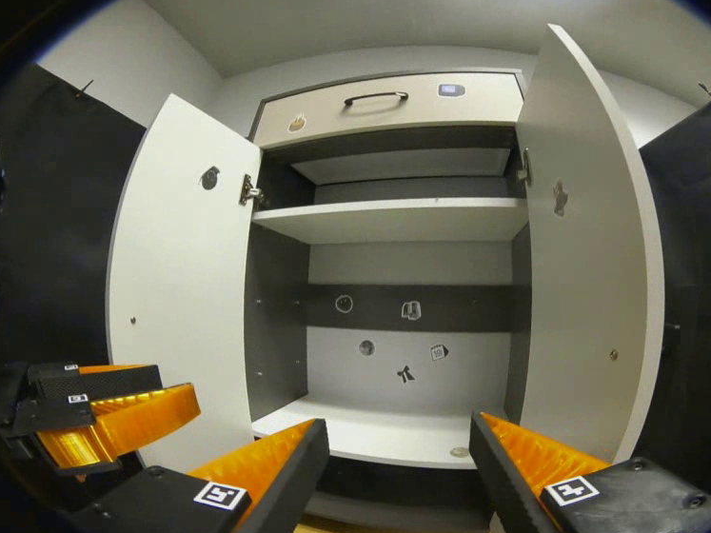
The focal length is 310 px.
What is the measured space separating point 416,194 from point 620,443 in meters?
0.715

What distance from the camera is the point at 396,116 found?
0.476 meters

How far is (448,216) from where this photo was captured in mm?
496

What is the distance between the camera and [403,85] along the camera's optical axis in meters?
0.486

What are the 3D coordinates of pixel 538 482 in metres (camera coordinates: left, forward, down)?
(-0.058, 0.062, 0.082)

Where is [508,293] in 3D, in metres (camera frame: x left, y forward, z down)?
(-0.342, 0.619, 0.067)

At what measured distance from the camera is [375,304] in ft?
2.363

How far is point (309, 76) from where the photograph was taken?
186.1 centimetres

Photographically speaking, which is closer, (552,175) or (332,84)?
(552,175)

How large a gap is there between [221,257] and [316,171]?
380 mm

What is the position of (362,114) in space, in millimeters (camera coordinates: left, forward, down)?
(-4, 499, -318)

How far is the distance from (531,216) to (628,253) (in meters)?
0.262

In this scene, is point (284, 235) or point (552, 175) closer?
point (552, 175)

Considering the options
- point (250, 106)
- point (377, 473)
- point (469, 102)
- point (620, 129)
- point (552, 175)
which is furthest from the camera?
point (250, 106)

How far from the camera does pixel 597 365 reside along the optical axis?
162mm

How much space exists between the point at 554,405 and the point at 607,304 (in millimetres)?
149

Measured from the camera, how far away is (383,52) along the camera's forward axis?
1.791 meters

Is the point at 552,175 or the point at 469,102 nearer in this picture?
the point at 552,175

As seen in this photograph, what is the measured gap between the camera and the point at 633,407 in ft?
0.319

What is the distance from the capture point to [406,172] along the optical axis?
71.0 cm

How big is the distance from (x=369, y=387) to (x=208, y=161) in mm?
645

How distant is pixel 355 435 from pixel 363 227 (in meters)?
0.455

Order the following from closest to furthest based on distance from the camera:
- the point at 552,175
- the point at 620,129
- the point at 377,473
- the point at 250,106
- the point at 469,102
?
the point at 620,129 < the point at 552,175 < the point at 469,102 < the point at 377,473 < the point at 250,106
